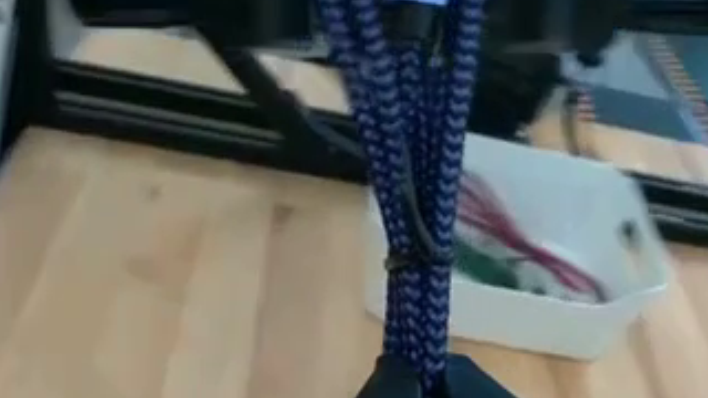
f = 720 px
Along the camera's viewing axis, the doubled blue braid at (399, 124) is 10.2 centimeters out.
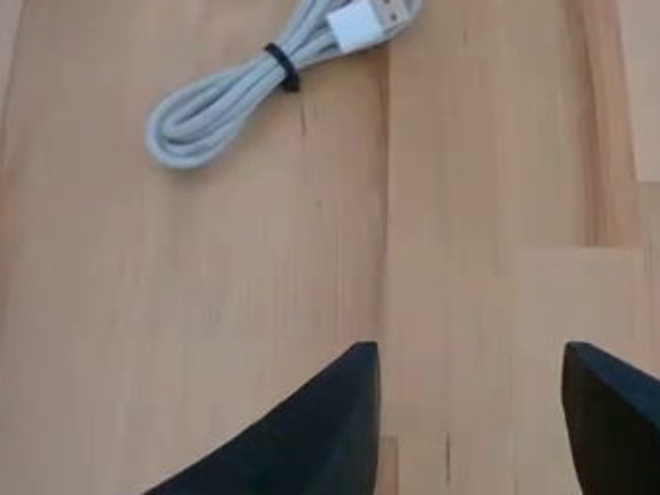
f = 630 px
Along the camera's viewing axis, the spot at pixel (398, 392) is 20.8 centimeters out.
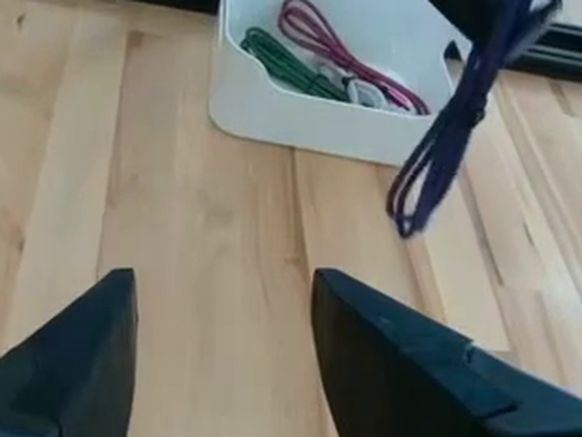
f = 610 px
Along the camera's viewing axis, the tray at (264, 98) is 43.4 centimeters out.
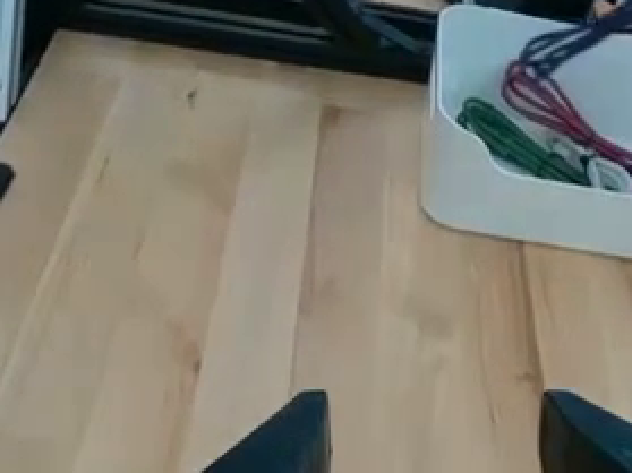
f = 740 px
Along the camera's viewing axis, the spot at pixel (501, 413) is 37.7 centimeters out.
